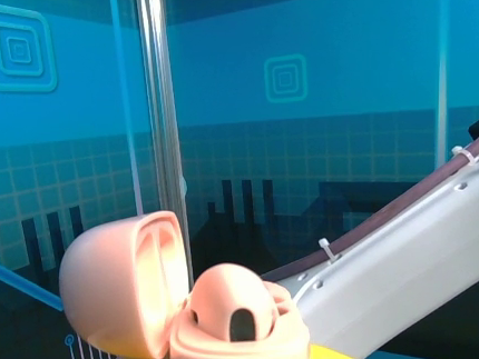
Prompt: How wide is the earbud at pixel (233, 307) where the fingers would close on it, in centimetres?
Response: 1.3 centimetres

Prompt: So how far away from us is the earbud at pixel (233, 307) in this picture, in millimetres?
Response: 63 millimetres

